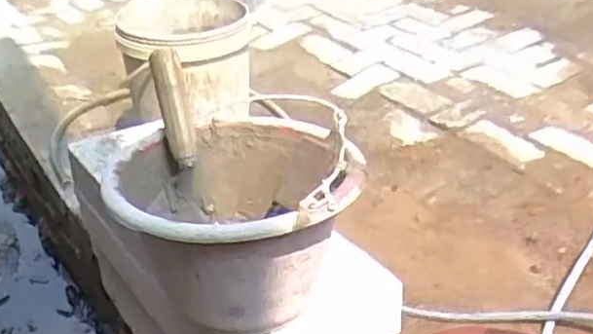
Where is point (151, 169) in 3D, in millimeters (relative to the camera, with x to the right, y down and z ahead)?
(-150, 3, 698)

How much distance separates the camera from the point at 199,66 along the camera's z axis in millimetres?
1330

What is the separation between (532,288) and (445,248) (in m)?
0.168

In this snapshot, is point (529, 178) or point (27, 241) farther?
point (27, 241)

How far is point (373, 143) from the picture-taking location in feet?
5.221

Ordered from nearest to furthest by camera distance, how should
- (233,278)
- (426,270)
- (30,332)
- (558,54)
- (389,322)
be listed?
(233,278)
(389,322)
(426,270)
(30,332)
(558,54)

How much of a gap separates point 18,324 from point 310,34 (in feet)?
3.578

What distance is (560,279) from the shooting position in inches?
48.40

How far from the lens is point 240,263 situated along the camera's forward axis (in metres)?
0.597

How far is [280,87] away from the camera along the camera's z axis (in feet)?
6.596

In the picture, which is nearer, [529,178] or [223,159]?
[223,159]

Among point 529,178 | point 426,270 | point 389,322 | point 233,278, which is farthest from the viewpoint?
point 529,178

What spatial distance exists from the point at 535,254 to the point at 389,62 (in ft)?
2.366

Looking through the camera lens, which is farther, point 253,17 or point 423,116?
point 253,17

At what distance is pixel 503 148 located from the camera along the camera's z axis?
1.462 meters

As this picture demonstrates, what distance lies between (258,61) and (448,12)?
1.938ft

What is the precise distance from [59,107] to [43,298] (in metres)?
0.505

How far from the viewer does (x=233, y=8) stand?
4.973ft

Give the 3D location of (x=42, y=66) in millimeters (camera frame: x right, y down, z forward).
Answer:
(-749, -296, 1981)

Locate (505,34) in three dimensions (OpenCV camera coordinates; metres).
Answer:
(0.578, -0.366, 1.905)

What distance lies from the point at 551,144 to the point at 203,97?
29.34 inches

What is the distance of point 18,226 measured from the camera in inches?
74.73

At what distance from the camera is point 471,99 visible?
5.500 ft
